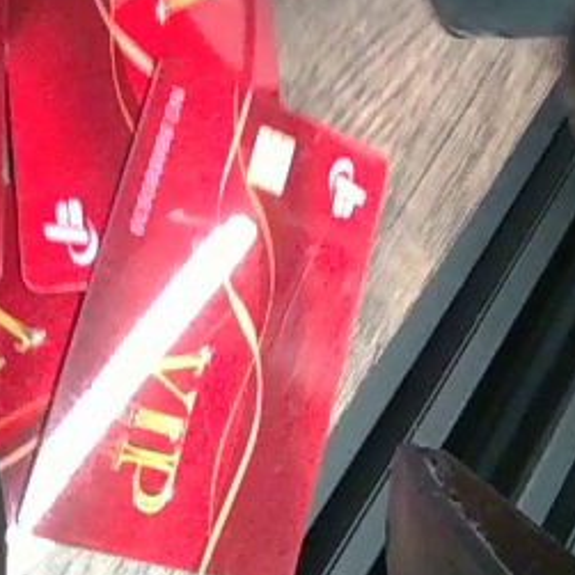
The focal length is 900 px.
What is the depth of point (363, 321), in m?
0.179
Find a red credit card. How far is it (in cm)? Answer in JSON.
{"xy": [200, 376], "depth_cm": 15.9}
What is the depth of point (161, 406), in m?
0.155
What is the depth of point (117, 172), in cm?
15.7
